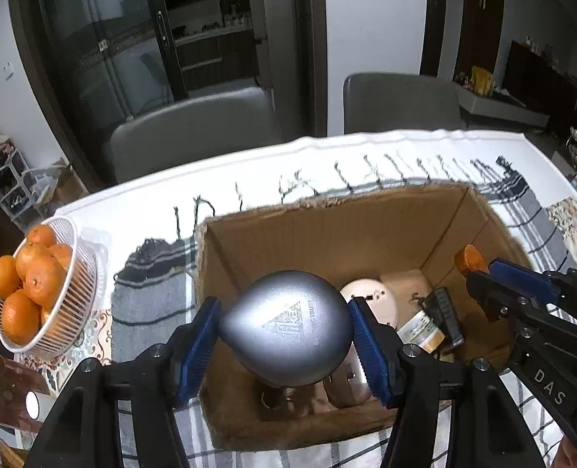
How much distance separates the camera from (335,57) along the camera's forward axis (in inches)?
40.43

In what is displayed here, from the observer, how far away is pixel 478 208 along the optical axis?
175 millimetres

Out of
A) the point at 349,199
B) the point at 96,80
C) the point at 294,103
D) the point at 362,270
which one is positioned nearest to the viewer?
the point at 349,199

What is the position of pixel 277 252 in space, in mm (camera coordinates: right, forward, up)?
(-9, 209, -15)

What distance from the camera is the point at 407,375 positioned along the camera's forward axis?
6.6 centimetres

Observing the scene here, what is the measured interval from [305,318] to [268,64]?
1.51 metres

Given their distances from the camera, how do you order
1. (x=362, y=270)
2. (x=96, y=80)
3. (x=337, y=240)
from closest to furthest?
(x=337, y=240) → (x=362, y=270) → (x=96, y=80)

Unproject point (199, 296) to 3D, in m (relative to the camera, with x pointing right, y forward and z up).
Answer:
(-0.050, 0.134, -0.035)

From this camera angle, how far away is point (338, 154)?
0.45 meters

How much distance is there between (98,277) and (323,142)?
481mm

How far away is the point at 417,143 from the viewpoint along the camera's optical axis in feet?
1.55

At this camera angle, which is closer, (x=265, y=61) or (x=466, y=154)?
(x=466, y=154)

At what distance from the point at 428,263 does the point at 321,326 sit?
9.15 inches

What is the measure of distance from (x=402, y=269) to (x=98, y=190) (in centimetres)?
174.8

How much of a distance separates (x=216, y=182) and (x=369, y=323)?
1.282 feet

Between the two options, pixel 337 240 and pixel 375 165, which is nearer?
pixel 337 240

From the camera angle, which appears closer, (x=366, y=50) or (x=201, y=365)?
(x=201, y=365)

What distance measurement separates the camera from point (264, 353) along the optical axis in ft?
0.30

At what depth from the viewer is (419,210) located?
0.642 ft

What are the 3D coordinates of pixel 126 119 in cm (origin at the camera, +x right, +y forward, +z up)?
(-91.5, 112.0, 65.5)

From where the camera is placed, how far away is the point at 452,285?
23.0 centimetres

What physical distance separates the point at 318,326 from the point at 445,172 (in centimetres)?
45.7

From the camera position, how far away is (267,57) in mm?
1176
